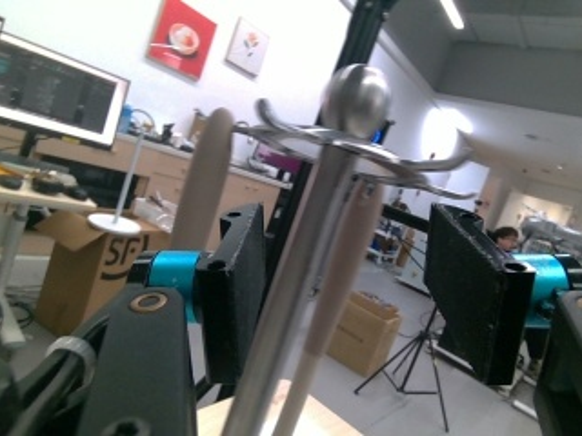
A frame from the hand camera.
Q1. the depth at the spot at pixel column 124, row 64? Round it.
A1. 109 inches.

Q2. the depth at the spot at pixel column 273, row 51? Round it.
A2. 140 inches.

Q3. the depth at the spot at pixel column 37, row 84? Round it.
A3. 61 inches.

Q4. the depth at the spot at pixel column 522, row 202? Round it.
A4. 197 inches.

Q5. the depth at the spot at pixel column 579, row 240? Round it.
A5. 91 inches.

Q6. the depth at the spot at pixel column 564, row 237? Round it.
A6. 92 inches.

